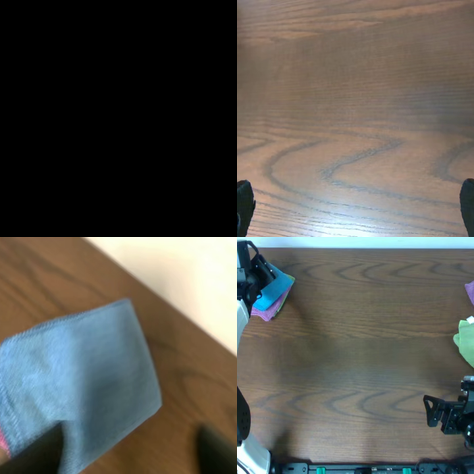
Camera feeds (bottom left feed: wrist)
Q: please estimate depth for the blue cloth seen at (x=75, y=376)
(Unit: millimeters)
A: Depth: 190 millimeters.
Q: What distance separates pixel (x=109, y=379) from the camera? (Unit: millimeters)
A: The depth is 204 millimeters.
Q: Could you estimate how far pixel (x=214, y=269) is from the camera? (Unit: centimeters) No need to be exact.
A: Estimated at 29 centimeters.
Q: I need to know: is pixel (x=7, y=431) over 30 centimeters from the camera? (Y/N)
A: N.
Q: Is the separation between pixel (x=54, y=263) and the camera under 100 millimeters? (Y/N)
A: N.
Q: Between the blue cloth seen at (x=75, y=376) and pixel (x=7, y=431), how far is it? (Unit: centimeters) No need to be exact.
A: Around 7 centimeters, point to point.
